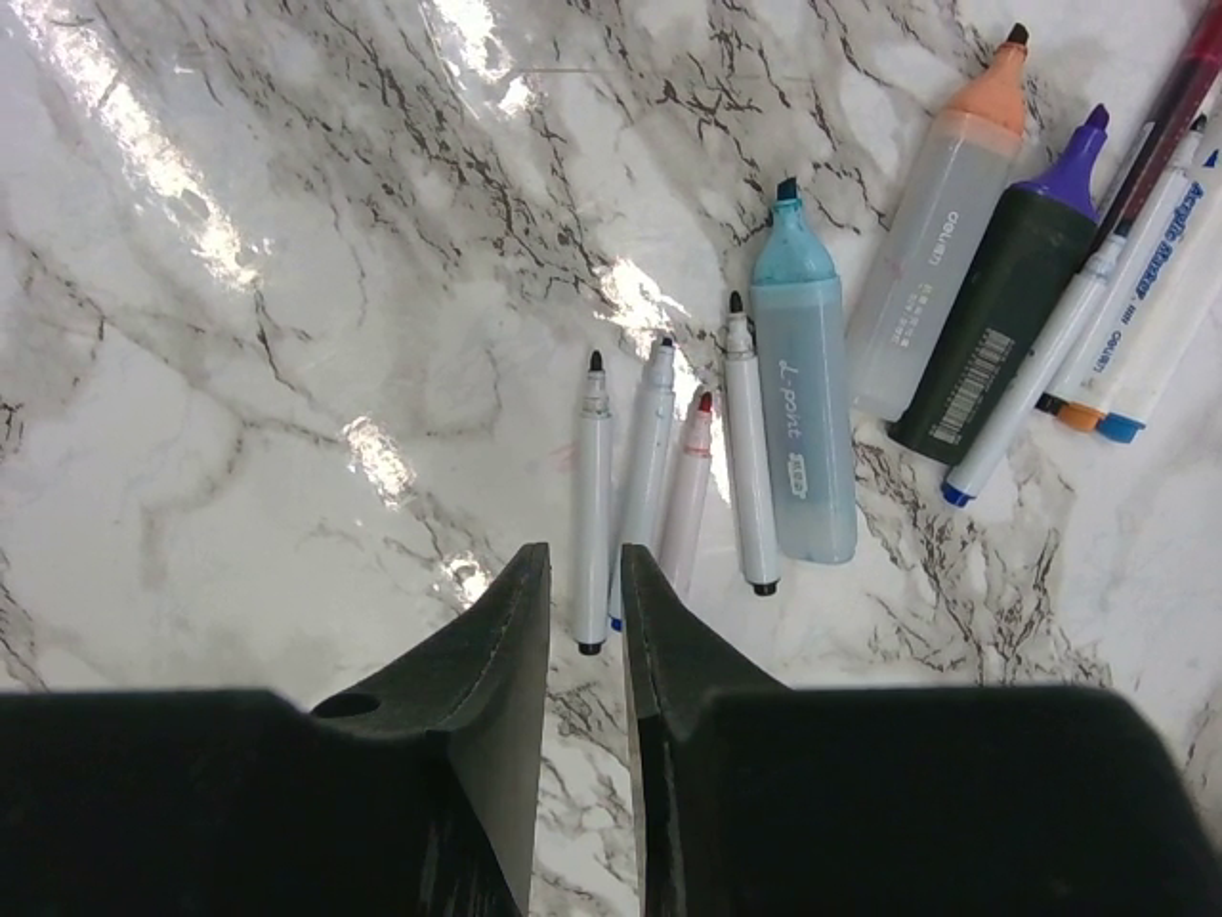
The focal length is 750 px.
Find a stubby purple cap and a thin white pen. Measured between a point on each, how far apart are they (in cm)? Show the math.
Stubby purple cap: pixel (1066, 182), depth ≈ 19.2 cm
Thin white pen: pixel (592, 564), depth ≈ 21.8 cm
Difference across the image ≈ 16.0 cm
Depth difference = 21.8 - 19.2 = 2.6 cm
Distance = sqrt(difference across the image^2 + depth difference^2) = sqrt(16.0^2 + 2.6^2) = 16.2 cm
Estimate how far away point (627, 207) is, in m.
0.193
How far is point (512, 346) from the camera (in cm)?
19.9
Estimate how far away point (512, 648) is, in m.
0.093
